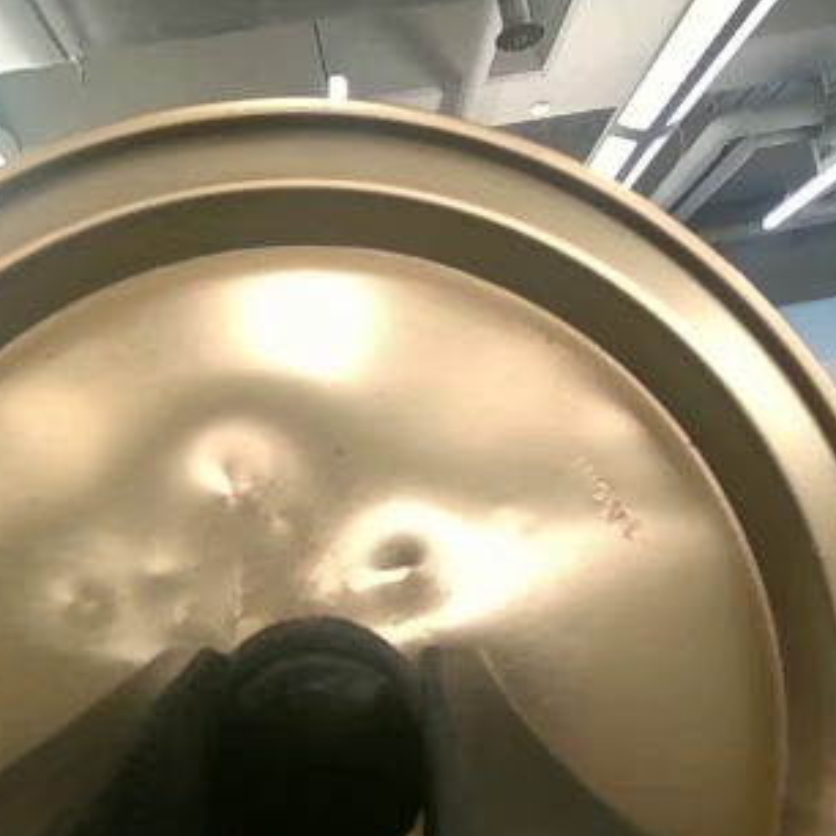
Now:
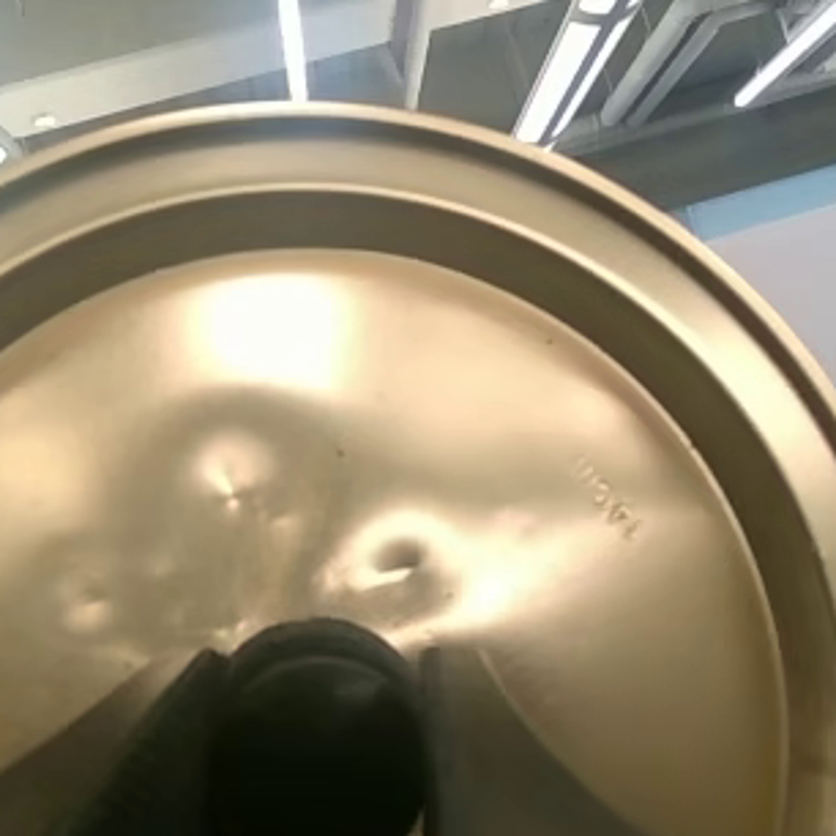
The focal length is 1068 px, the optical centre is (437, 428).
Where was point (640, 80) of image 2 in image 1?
[672, 194]
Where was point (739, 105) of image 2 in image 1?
[767, 227]
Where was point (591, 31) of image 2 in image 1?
[629, 144]
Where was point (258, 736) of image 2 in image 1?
moved
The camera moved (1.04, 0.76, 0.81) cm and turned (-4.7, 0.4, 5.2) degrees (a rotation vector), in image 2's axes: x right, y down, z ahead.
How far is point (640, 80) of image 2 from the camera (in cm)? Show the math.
In image 1: (672, 194)
Lens distortion: small
Corrected for the turn = (672, 194) rotated by (4.7, -0.4, -5.2) degrees = (643, 80)
Parallax in x = 643 − 640 = 3 px, too small to triangulate
Estimated depth ≈ 461.8 cm
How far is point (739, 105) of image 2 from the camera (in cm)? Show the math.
In image 1: (767, 227)
Lens distortion: small
Corrected for the turn = (767, 227) rotated by (4.7, -0.4, -5.2) degrees = (742, 106)
Parallax in x = 742 − 739 = 3 px, too small to triangulate
Estimated depth ≈ 476.1 cm
